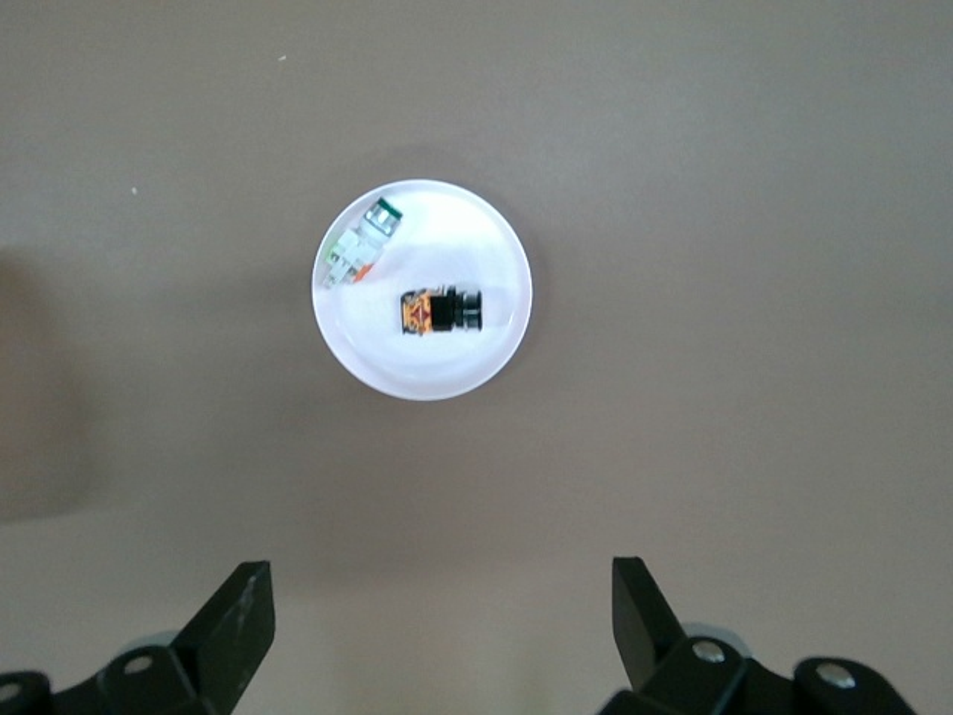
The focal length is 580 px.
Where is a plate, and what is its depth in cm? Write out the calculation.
Pixel: (454, 239)
Edge pixels: (421, 180), (421, 399)
Size in pixels = 399 - 180 = 219 px
Real size ≈ 18.6 cm
Distance from the camera = focal length × real size / size in pixels = 580 × 18.6 / 219 = 49.3 cm
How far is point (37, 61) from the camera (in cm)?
45.6
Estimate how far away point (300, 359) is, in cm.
51.6
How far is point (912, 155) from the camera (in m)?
0.465
